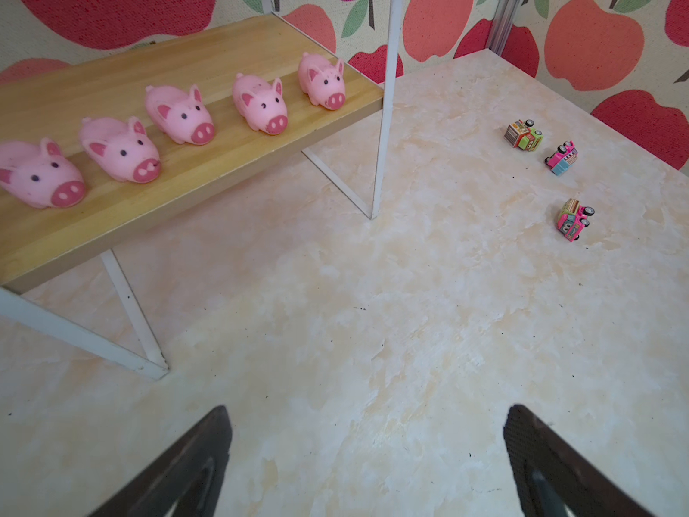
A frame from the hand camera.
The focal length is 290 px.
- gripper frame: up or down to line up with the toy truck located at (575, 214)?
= down
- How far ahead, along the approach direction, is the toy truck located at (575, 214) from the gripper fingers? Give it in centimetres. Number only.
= 30.6
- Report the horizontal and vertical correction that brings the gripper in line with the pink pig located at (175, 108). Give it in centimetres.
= 12.5 left, 8.1 up
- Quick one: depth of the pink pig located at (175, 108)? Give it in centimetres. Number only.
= 19.1
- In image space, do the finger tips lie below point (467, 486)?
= no
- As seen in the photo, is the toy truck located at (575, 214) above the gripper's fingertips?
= yes
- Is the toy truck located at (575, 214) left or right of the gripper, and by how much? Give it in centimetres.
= 28.3 right
